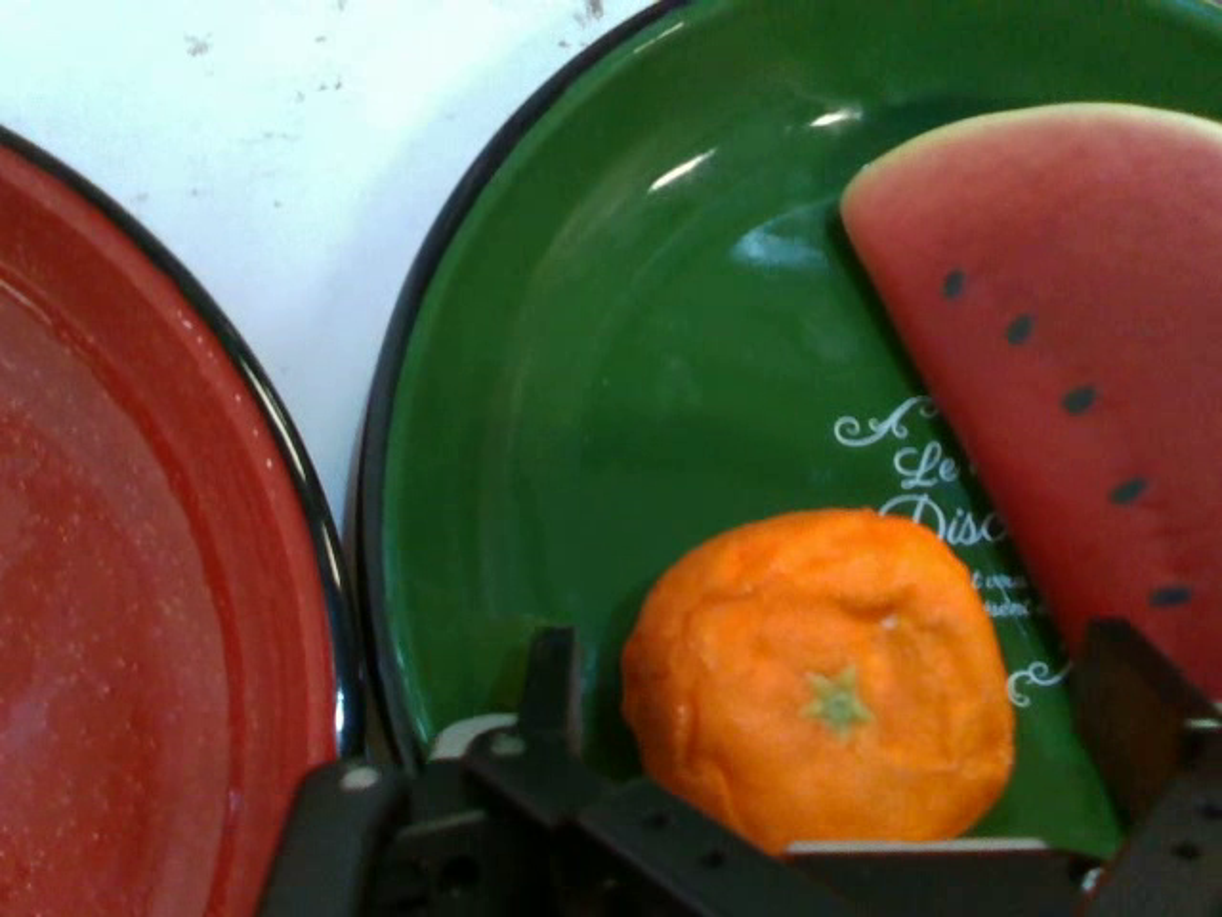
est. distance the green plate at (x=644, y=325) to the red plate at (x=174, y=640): 10.4 cm
